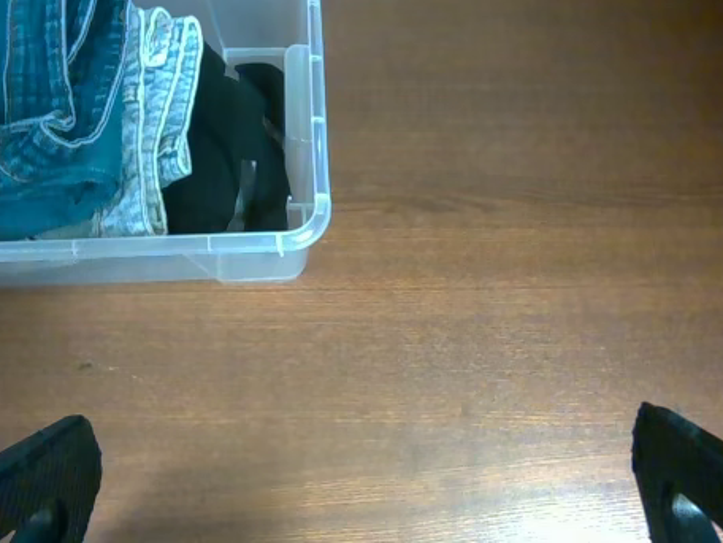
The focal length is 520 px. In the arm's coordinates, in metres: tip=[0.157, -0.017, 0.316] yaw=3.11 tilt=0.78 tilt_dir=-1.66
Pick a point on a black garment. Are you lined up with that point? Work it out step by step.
Black garment: pixel (237, 127)
Going straight down, the gripper lands at: (319, 444)
Gap right in the image ≈ -0.068 m
Gap up in the image ≈ 0.225 m
Image right, in the arm's axes = (cos(yaw), sin(yaw)) = (cos(3.11), sin(3.11)) = (-1.000, 0.032)
Image up, in the arm's axes = (-sin(yaw), cos(yaw)) = (-0.032, -1.000)
Move = gap right * image right + gap up * image up = -0.068 * (-1.000, 0.032) + 0.225 * (-0.032, -1.000) = (0.061, -0.227) m
New position = tip + move = (0.157, -0.017) + (0.061, -0.227) = (0.218, -0.244) m
Distance to move = sqrt(0.061^2 + (-0.227)^2) = 0.235 m
Lined up (within 0.02 m)? 0.235 >= 0.02, so no
